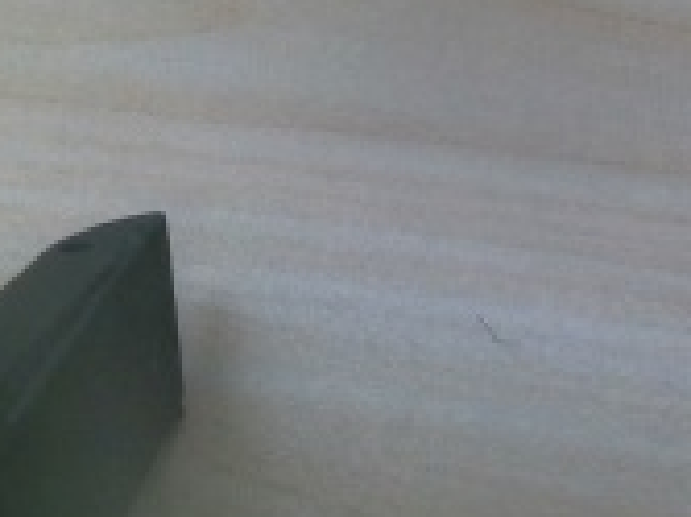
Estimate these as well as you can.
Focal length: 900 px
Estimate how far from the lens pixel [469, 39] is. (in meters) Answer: Estimated at 0.122 metres.
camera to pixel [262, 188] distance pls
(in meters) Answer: 0.117 metres, roughly.
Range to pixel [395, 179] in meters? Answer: 0.117 metres from the camera.
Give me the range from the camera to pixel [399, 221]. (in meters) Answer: It's roughly 0.115 metres from the lens.
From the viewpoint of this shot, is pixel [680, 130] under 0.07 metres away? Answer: No.
